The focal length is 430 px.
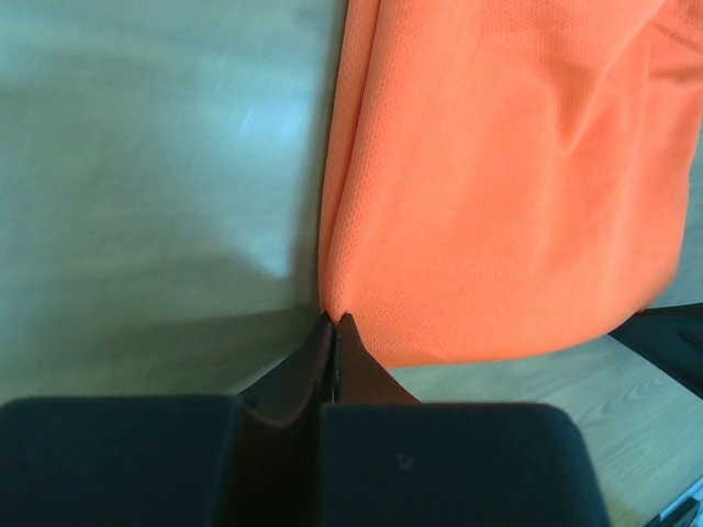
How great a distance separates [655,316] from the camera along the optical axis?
248 mm

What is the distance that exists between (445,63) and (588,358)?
0.22 meters

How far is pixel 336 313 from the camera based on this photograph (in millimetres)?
144

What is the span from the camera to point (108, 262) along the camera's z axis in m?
0.11

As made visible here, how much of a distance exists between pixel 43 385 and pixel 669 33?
0.28 m

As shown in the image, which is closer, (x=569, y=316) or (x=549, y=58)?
(x=549, y=58)

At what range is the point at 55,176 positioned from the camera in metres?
0.10

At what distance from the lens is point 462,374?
0.20 metres

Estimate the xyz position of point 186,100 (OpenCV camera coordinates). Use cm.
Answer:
(-4.4, -4.4, 11.1)

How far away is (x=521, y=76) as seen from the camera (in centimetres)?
16.1

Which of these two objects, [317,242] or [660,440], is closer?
[317,242]

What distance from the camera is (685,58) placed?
21.0cm

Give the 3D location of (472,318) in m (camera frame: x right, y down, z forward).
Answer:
(0.049, 0.021, 0.177)

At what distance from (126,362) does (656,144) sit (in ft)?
0.85

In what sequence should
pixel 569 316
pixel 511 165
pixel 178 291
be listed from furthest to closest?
1. pixel 569 316
2. pixel 511 165
3. pixel 178 291

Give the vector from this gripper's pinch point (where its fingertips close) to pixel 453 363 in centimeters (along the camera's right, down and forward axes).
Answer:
(4.8, 2.2, 3.4)

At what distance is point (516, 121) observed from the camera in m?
0.17

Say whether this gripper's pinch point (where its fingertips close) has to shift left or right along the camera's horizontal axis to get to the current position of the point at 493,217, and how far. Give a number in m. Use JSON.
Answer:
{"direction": "right", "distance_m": 0.062}

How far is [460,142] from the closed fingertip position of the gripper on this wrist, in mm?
79

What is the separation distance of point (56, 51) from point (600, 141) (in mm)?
202

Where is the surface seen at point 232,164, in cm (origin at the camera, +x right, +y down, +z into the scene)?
(-3.5, -3.0, 12.1)

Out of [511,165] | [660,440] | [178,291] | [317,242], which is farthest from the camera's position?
[660,440]

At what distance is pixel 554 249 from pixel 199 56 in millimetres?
161

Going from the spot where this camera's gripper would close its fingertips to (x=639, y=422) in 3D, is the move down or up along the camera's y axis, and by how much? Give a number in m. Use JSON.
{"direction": "down", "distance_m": 0.109}

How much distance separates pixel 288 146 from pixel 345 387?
0.08m

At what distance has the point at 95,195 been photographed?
10.5cm

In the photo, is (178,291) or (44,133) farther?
(178,291)
